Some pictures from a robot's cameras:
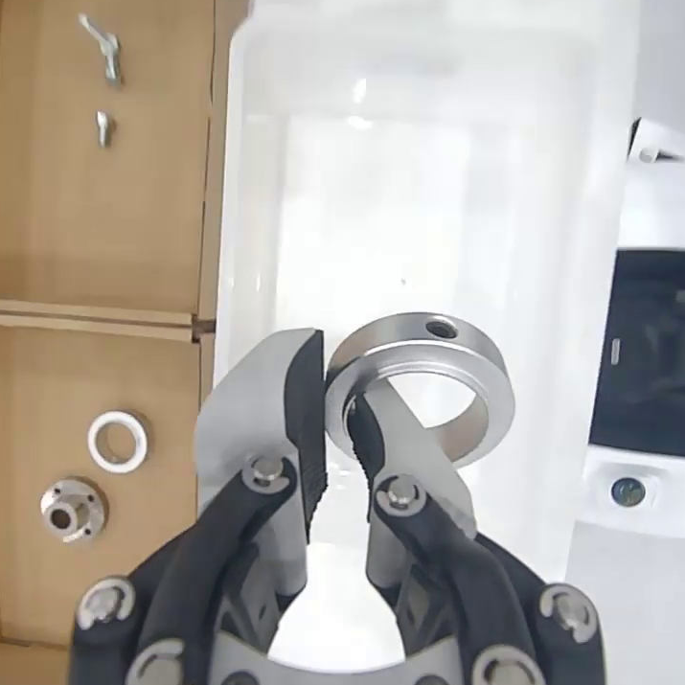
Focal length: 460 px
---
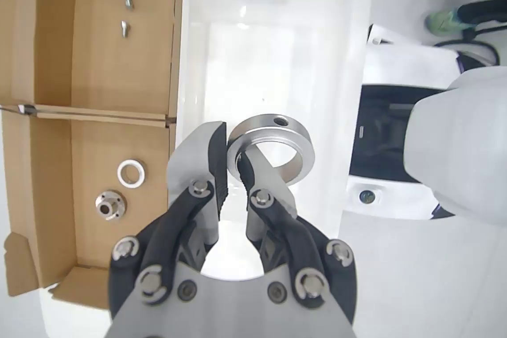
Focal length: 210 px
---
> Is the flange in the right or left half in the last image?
left
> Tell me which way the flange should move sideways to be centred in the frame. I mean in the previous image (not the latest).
right
